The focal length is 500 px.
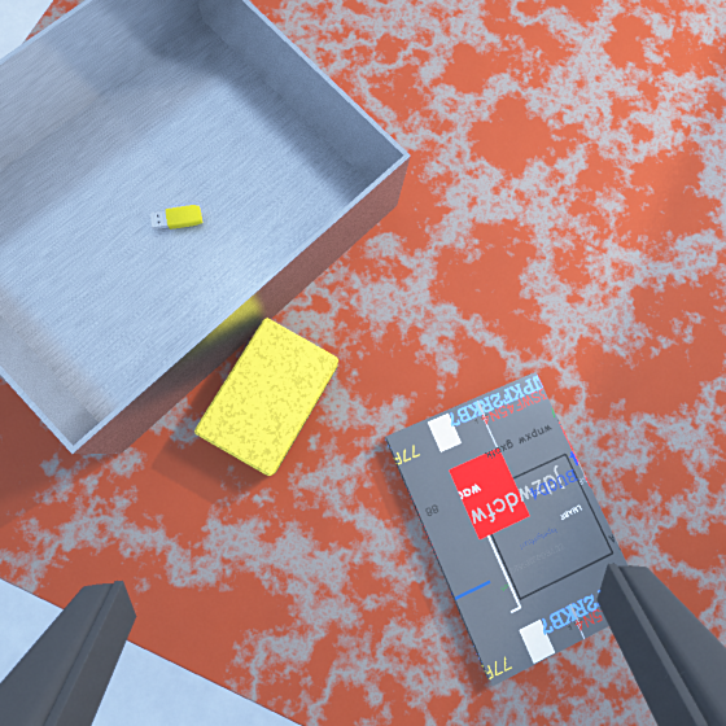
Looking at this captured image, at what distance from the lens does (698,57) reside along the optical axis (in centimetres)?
45.5

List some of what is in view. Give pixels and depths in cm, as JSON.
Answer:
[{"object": "bin", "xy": [156, 144], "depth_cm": 40.2}, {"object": "USB stick", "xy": [176, 217], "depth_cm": 38.4}, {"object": "sponge", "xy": [267, 397], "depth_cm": 35.0}, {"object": "book", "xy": [510, 524], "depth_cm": 36.0}]

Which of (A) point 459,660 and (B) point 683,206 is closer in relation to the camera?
(A) point 459,660

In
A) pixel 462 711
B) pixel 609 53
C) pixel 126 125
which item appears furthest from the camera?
pixel 609 53

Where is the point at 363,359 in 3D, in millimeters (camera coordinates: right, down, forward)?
(1, -3, 386)

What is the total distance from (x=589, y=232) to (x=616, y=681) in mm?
344

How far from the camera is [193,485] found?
0.361 meters

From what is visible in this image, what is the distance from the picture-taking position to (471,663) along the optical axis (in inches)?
13.90

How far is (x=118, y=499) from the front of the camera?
0.356 metres

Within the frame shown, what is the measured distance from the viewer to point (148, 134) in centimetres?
40.3

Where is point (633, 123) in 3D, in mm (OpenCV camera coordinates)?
(239, -211, 439)

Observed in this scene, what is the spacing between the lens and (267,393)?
35.1 cm

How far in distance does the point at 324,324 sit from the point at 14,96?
27.3 centimetres

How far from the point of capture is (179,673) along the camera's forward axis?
3.755ft

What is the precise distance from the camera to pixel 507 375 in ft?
1.284

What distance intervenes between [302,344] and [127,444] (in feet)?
0.473

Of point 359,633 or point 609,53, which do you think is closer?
point 359,633

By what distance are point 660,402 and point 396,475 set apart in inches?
8.67
